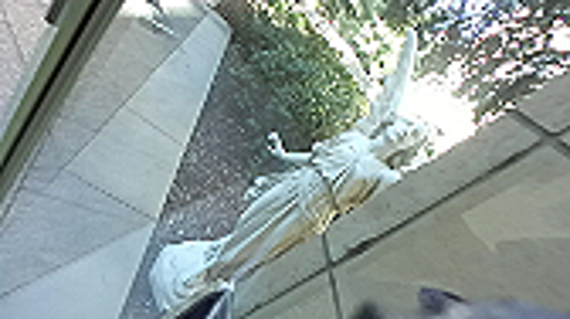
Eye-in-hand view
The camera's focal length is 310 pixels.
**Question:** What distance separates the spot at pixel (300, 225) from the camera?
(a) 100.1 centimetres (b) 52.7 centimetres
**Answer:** (a)

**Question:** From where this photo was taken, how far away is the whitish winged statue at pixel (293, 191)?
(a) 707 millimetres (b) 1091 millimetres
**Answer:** (b)

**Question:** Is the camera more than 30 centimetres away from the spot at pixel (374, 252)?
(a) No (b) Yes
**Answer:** (b)

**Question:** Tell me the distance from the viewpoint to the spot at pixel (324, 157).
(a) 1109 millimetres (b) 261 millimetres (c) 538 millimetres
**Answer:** (a)

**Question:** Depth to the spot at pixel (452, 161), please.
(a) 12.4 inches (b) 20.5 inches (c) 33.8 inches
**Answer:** (b)

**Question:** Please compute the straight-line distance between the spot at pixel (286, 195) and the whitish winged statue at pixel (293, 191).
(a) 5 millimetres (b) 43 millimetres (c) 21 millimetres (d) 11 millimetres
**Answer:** (b)

